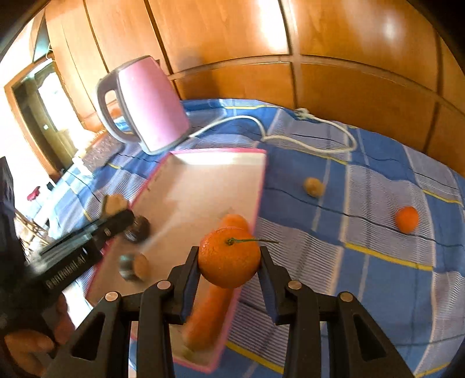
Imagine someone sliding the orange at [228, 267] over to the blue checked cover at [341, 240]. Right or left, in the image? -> right
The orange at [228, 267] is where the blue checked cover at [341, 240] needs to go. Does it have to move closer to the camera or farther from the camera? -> closer
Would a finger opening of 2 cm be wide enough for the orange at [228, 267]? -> no
